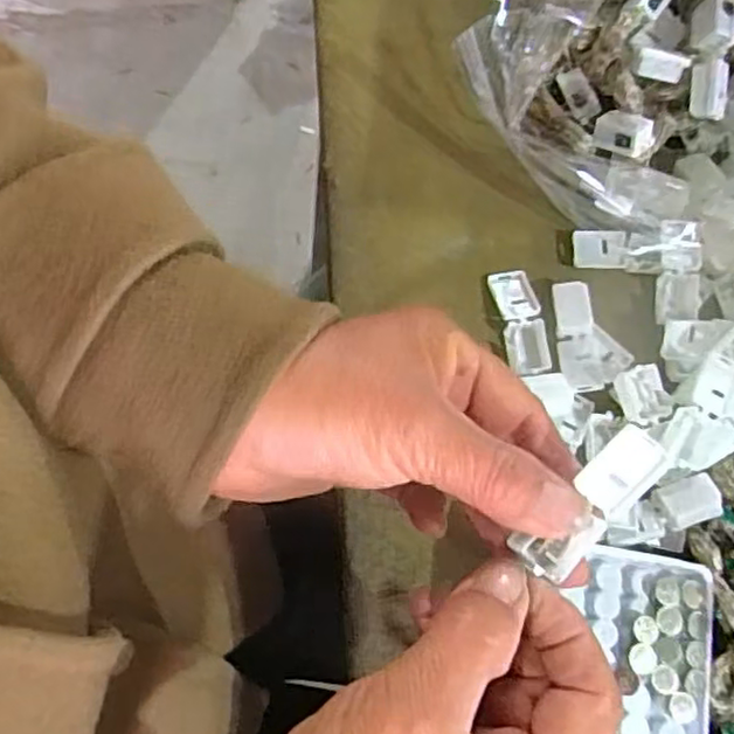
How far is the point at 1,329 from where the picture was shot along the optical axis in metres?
0.221

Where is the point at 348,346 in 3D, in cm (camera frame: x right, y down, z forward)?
(-0.5, -0.6, 23.2)

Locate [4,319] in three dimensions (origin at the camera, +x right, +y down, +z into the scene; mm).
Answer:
(-104, -14, 221)

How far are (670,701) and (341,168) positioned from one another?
0.289 metres

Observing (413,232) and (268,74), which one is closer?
(413,232)

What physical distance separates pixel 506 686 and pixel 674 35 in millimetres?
338

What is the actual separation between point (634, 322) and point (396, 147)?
0.503 ft

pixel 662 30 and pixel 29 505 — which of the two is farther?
pixel 662 30

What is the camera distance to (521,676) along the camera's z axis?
0.233 metres

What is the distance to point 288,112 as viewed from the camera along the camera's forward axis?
1.210 m

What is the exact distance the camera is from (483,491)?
227 millimetres

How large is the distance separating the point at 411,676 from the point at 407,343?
0.322ft

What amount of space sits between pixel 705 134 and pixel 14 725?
0.397 metres

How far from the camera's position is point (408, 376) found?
0.771ft

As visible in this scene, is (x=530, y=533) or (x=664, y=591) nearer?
(x=530, y=533)

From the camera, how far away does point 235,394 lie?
0.212 m

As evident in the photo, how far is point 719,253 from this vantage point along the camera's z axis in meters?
0.385

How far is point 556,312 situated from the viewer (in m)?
0.380

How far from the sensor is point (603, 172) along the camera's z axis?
386 millimetres

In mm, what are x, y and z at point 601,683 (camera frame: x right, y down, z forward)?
(66, 89, 215)

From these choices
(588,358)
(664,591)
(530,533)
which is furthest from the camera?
(588,358)

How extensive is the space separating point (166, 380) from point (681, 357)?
0.854ft

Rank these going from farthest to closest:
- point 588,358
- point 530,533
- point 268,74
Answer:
point 268,74 → point 588,358 → point 530,533
